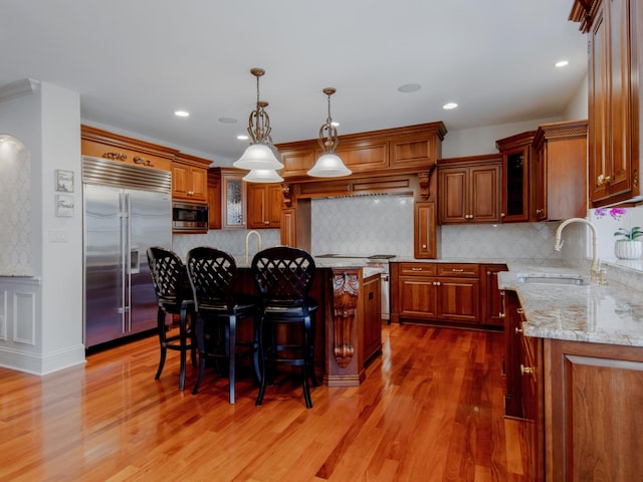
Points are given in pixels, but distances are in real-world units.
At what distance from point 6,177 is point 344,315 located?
3500 mm

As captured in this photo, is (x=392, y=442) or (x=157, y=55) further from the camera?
(x=157, y=55)

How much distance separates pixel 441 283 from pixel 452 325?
56cm

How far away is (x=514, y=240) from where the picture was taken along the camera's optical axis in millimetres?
4902

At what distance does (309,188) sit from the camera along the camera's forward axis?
5.59 metres

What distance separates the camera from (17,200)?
3.51 m

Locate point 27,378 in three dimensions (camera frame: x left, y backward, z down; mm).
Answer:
(2527, -3219, 1179)

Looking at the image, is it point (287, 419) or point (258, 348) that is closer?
point (287, 419)

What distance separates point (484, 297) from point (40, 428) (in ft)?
14.2

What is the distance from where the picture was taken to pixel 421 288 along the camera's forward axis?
4809mm

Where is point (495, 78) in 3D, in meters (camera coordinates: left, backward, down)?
(-1.61, -3.45, -1.50)

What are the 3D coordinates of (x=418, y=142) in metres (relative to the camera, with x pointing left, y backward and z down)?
(-1.25, -4.82, -1.28)

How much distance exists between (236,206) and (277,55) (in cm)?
365

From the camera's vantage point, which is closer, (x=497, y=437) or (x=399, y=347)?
(x=497, y=437)

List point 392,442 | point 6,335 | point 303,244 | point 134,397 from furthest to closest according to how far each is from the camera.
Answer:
1. point 303,244
2. point 6,335
3. point 134,397
4. point 392,442

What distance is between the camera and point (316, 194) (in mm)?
5527

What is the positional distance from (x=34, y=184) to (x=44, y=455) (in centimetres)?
241

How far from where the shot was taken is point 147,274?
172 inches

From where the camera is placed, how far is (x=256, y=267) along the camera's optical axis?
260 centimetres

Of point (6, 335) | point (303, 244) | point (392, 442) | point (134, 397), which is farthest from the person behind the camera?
point (303, 244)

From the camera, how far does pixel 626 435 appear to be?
115 centimetres

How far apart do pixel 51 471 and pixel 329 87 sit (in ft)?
11.3

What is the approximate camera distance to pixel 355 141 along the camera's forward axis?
5.16 metres
